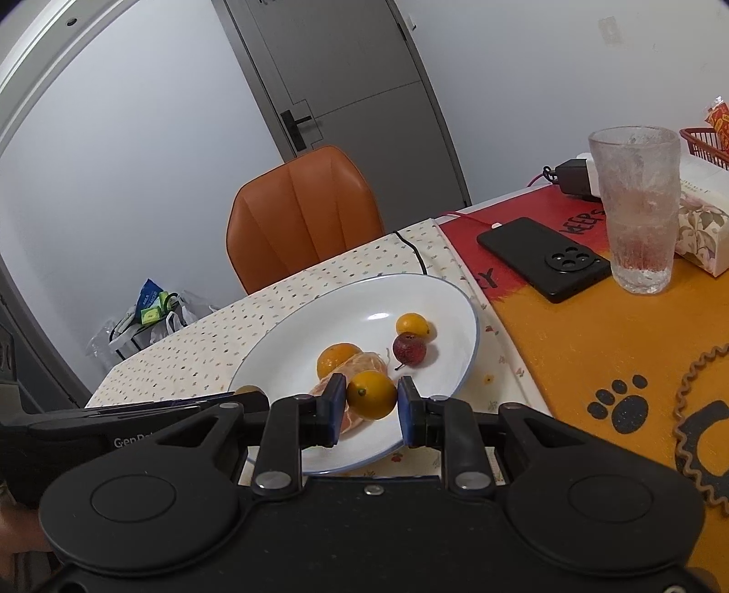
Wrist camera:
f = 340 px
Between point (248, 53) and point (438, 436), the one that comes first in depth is point (438, 436).
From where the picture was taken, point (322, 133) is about 1.65 metres away.
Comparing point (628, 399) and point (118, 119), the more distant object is point (118, 119).
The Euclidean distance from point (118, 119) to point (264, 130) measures 1.00 metres.
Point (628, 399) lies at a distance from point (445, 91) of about 1.68 metres.
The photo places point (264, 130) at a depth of 1.61 metres.
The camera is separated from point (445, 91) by 1.42 metres.
